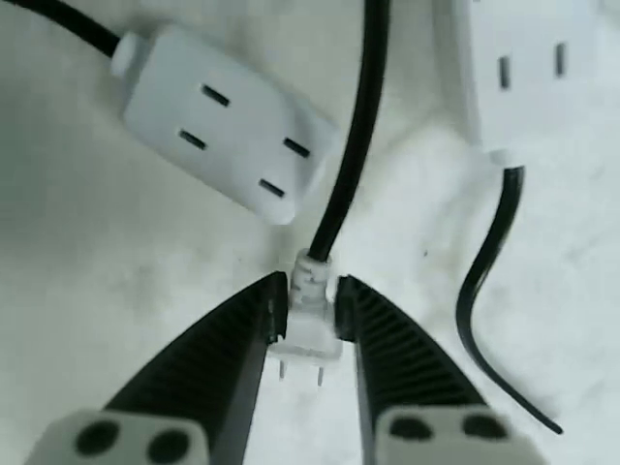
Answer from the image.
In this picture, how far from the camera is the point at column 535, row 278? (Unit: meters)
Roughly 0.143 meters
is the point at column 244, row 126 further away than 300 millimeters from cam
No
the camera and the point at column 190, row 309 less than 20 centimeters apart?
Yes
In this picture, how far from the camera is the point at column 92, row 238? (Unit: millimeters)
Roughly 139 millimeters
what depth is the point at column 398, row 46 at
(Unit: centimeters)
Roughly 11.3 centimeters
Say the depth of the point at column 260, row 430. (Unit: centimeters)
Roughly 17.7 centimeters
